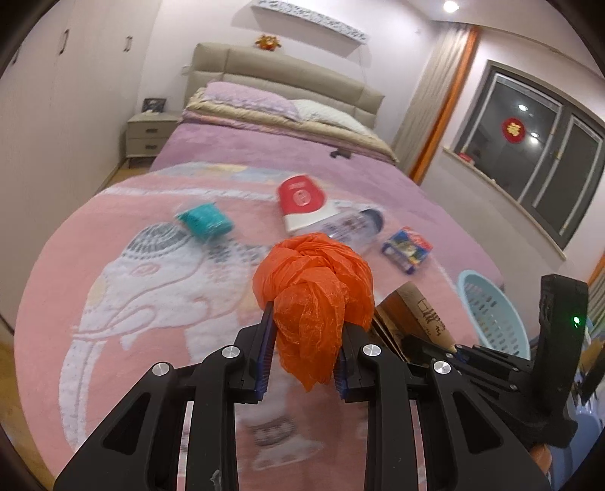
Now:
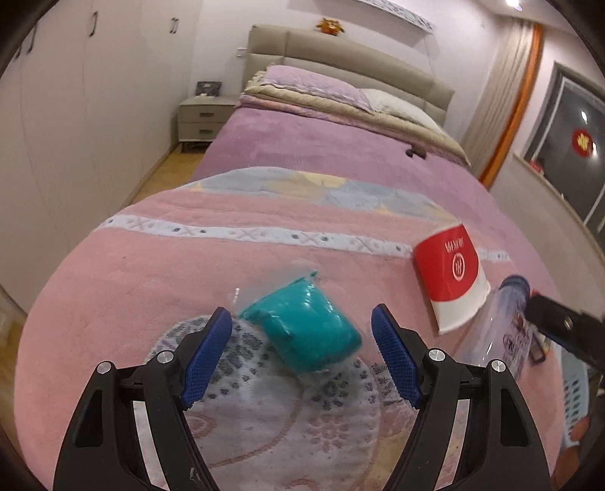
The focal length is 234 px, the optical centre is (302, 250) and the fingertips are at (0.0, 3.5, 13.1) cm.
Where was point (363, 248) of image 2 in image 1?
[247, 196]
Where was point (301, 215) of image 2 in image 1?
[213, 184]
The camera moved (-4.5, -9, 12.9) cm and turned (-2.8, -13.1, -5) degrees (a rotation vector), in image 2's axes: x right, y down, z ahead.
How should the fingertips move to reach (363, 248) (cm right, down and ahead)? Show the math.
Same point in image 1: (247, 196)
Lens distortion: small
With the camera's turn undone = (247, 196) rotated by (2.8, 13.1, 5) degrees = (306, 183)
Shift in y = 183 - 248 = -65 px
Pixels from centre = 183 - 250 = -67 px
Depth = (focal length * move down - pixels from centre * move ahead) / shift = (234 * (-9) - (-67) * 12.9) / (-65) = (-2106 - (-864.3)) / (-65) = -1241.7 / (-65) = 19.1 cm
Right of the camera: about 5.2 cm
Down from the camera: about -0.2 cm
Offset = (right, down, depth) - fingertips = (5.2, -0.2, 19.1) - (0.0, 3.5, 13.1) = (5.2, -3.7, 6.0) cm
Would the fingertips close on that exact spot? no
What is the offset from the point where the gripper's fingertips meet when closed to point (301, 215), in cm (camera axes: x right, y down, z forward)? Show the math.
Same point in image 1: (213, 184)
Lens distortion: too large to triangulate
Estimated depth: about 19.7 cm
Right of the camera = (x - centre x) * depth / focal length = (301 - 302) * 19.7 / 234 = -0.1 cm
Down from the camera = (y - centre y) * depth / focal length = (215 - 250) * 19.7 / 234 = -2.9 cm
Offset = (right, down, depth) - fingertips = (-0.1, -2.9, 19.7) - (0.0, 3.5, 13.1) = (-0.1, -6.4, 6.6) cm
Would the fingertips close on that exact spot? no
